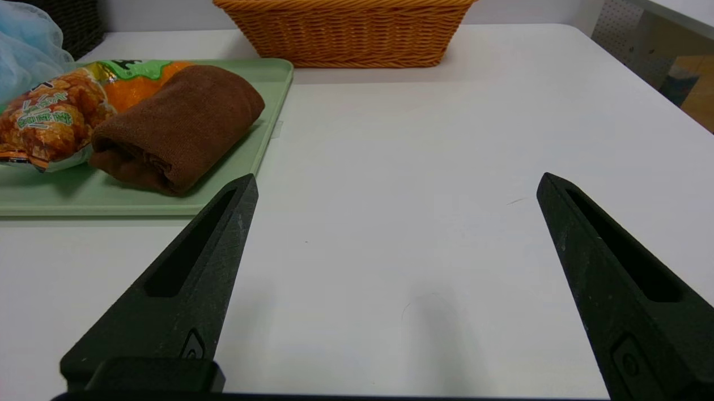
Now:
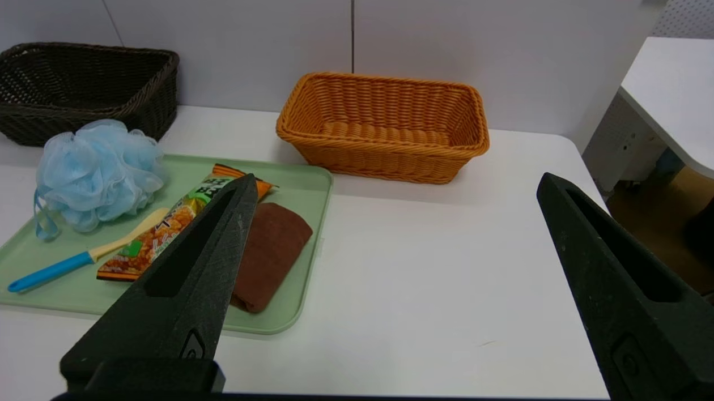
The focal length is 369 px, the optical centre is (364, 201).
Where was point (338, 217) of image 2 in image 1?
[300, 103]
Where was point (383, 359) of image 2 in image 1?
[369, 232]
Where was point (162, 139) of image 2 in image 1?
[85, 56]
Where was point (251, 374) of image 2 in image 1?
hidden
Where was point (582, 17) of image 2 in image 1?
out of view
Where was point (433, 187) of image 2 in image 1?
[417, 71]
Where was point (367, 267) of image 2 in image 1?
[340, 142]
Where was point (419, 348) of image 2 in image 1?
[420, 215]
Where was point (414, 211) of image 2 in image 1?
[397, 91]
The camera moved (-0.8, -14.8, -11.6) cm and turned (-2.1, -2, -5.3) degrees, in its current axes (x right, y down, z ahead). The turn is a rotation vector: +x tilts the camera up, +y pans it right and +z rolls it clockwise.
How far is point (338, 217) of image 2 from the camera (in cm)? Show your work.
In image 1: (300, 103)
Lens distortion: small
With the camera's turn undone = (300, 103) rotated by (2.1, 2, 5.3) degrees = (323, 84)
Parallax in y = 84 - 217 = -133 px
Pixels from centre = 84 - 201 = -117 px
Depth = (focal length · move down - pixels from centre · move ahead) / parallax = (369 · (-14.8) - (-117) · (-11.6)) / (-133) = (-5461.2 - 1357.2) / (-133) = -6818.4 / (-133) = 51.3 cm
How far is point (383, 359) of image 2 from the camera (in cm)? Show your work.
In image 1: (369, 232)
Lens distortion: small
With the camera's turn undone = (369, 232) rotated by (2.1, 2, 5.3) degrees = (380, 219)
Parallax in y = 219 - 359 = -140 px
Pixels from centre = 219 - 201 = 18 px
Depth = (focal length · move down - pixels from centre · move ahead) / parallax = (369 · (-14.8) - 18 · (-11.6)) / (-140) = (-5461.2 - (-208.8)) / (-140) = -5252.4 / (-140) = 37.5 cm
